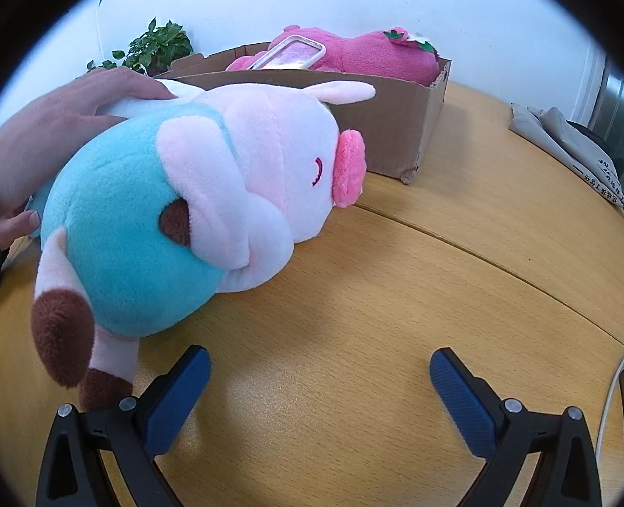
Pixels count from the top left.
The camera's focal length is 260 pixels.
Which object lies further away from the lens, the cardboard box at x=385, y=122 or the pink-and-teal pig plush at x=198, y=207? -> cardboard box
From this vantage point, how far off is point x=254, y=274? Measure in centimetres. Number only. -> 10.1
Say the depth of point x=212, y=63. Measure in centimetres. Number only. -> 41.2
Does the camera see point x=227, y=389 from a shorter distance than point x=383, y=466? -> no
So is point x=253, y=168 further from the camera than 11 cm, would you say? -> no
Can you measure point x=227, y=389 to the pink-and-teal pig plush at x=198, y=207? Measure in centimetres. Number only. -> 7.8
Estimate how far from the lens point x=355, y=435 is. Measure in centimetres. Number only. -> 8.6
